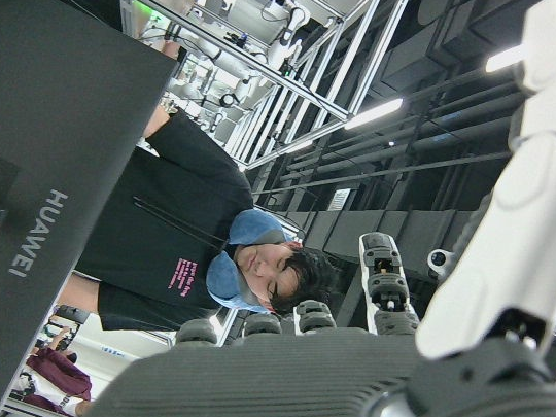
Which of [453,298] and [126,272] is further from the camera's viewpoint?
[126,272]

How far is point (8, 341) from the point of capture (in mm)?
546

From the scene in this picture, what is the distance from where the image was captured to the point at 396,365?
0.10 metres

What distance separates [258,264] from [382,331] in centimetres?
93.7

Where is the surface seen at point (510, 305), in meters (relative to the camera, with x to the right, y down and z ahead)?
(0.039, 0.016, 0.080)

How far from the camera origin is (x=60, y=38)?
0.58 metres

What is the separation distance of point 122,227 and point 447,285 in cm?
110.8

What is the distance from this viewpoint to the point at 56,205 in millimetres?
565

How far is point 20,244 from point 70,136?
0.14 m

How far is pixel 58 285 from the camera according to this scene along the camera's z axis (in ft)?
1.85

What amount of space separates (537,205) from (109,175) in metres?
0.56

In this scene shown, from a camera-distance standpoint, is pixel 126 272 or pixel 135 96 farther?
pixel 126 272

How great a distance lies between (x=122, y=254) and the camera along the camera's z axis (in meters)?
1.13

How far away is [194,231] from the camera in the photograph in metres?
1.16

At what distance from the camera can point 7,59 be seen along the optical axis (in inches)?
22.49

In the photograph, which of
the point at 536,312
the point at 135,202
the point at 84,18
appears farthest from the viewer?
the point at 135,202

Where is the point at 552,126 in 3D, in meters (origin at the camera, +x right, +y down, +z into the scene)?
(0.053, -0.016, 0.092)

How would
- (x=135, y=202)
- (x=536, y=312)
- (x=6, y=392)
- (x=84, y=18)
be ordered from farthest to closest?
(x=135, y=202), (x=84, y=18), (x=6, y=392), (x=536, y=312)

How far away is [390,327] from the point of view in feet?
0.59

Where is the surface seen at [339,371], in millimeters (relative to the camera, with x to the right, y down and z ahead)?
(12, 33, 96)

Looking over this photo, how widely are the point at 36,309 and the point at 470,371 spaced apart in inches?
22.75

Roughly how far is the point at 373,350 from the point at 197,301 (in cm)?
113.0
